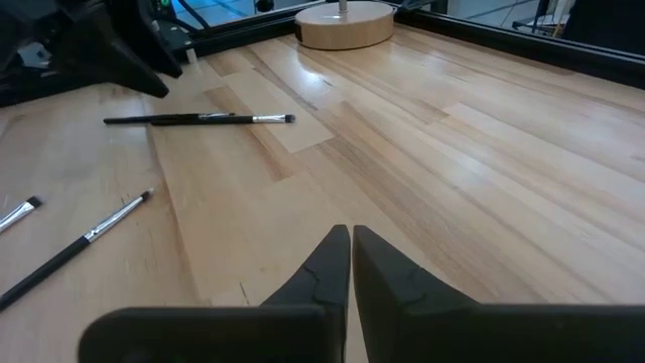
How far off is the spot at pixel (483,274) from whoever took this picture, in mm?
Approximately 160 mm.
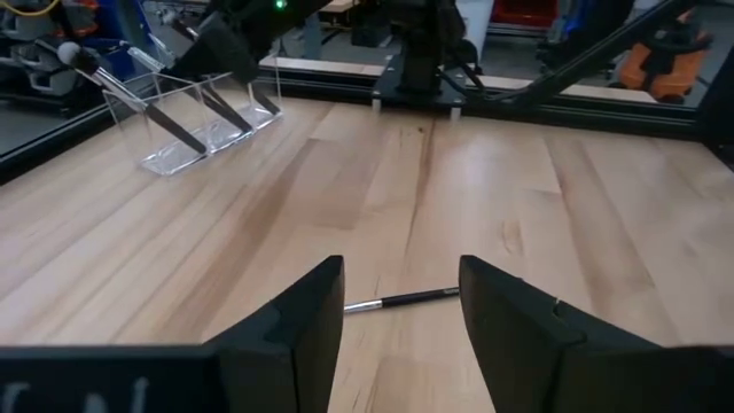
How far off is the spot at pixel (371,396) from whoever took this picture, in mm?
Approximately 203 mm.
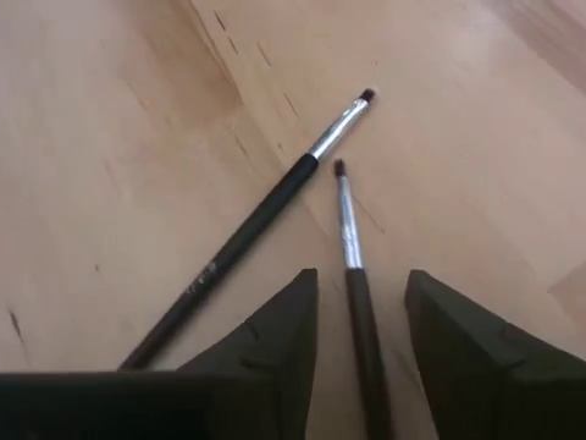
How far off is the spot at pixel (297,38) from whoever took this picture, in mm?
Approximately 153 mm.
